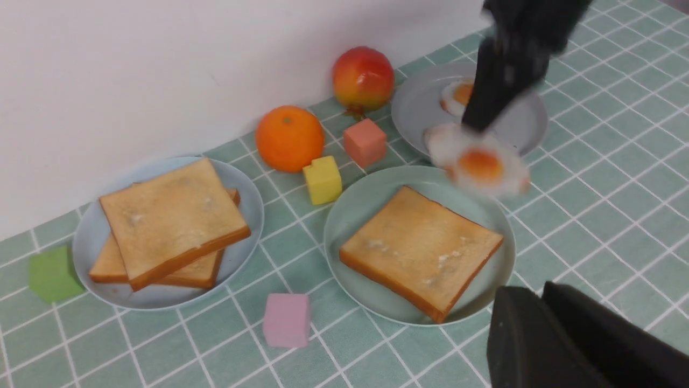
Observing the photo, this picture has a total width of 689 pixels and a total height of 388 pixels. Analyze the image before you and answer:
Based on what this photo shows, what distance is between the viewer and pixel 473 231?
0.475 m

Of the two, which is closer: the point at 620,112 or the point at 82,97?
the point at 82,97

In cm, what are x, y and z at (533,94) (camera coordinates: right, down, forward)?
(23.9, -13.6, 62.8)

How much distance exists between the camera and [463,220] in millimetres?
486

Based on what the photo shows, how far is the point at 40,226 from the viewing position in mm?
519

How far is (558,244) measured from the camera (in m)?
0.483

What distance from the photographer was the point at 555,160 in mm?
563

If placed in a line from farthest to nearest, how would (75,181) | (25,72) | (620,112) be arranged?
(620,112)
(75,181)
(25,72)

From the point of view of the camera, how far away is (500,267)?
464mm

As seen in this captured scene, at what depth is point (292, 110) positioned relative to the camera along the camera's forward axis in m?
0.538

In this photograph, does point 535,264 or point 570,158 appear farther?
point 570,158

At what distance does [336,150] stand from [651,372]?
509mm

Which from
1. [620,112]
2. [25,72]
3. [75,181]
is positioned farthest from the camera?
[620,112]

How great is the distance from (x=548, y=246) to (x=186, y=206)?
14.33 inches

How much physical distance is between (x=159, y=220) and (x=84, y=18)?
191mm

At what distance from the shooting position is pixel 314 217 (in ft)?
1.683

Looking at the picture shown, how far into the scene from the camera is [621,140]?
1.908 ft

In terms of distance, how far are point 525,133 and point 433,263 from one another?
0.815 ft

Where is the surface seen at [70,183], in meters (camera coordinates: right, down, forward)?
(-0.289, -0.017, 0.510)

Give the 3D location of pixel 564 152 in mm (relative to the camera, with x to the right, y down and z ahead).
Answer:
(254, -55, 572)

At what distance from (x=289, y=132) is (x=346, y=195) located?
0.092 metres

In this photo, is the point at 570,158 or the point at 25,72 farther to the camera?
the point at 570,158

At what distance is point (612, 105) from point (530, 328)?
0.625 meters
